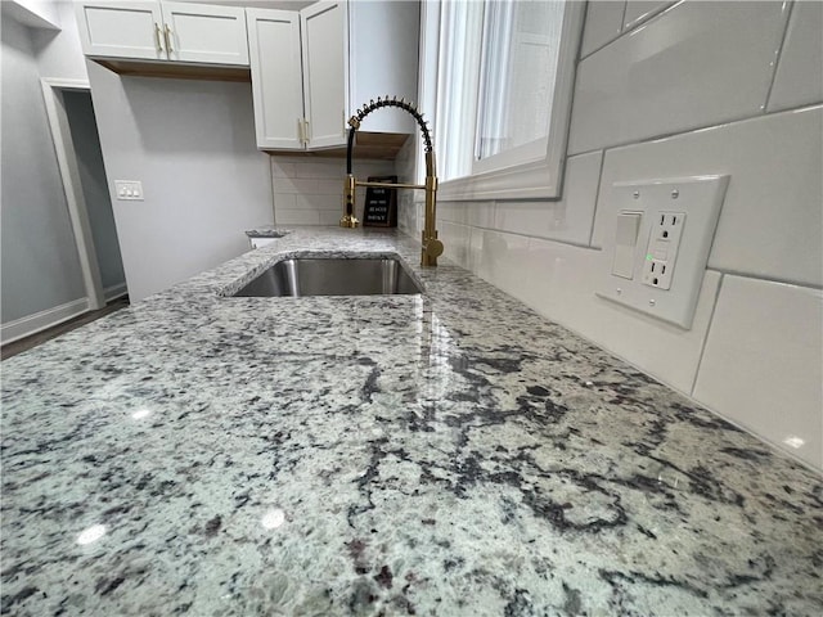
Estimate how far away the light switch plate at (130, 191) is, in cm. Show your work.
Opposite edges: (114, 190), (142, 190)
Physical size ~ 21.6 cm
Size in the image = 142 - 114 = 28 px
Focal length ~ 360 px
Depth = focal length * physical size / size in the image = 360 * 21.6 / 28 = 277.7 cm
